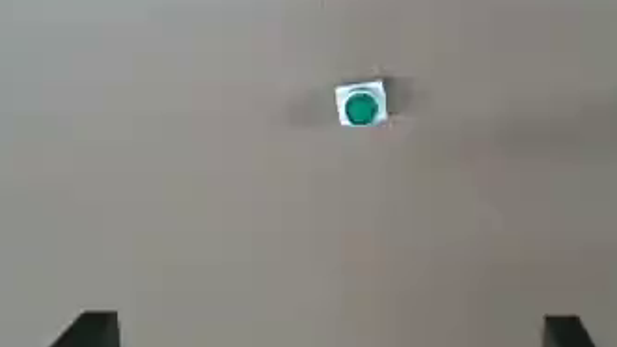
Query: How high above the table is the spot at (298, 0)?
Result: 0.0cm
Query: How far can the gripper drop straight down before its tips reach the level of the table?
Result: 45.0cm
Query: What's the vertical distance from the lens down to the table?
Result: 59.7cm
